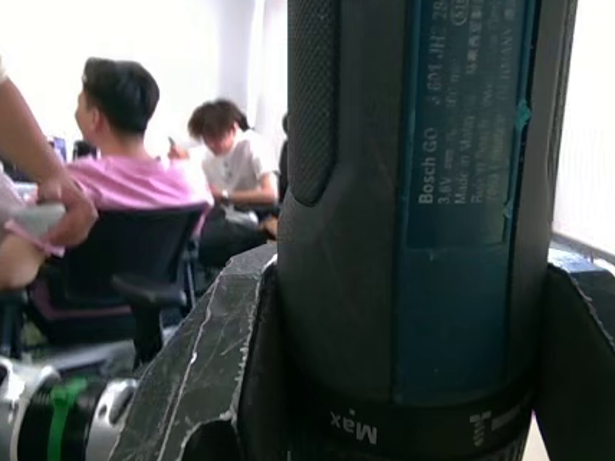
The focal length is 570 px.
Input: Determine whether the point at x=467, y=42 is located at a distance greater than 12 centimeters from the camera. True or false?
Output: False.
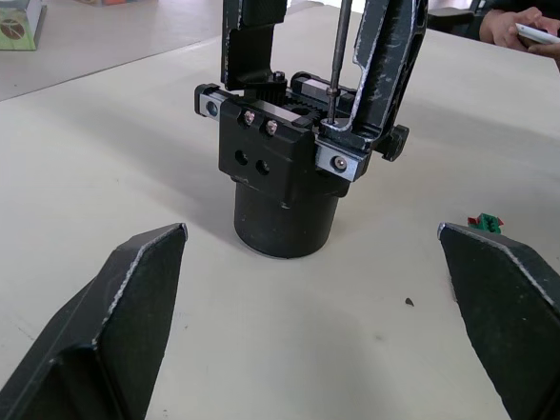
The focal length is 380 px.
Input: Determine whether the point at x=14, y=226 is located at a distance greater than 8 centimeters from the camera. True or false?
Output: True.
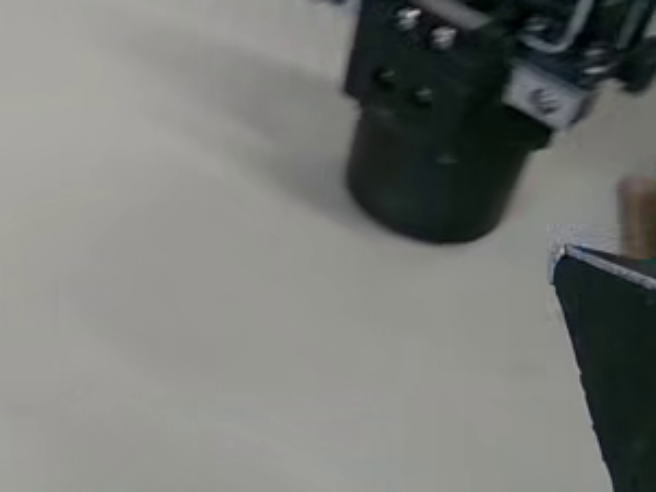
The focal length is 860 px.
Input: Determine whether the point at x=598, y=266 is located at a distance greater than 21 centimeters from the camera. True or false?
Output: False.
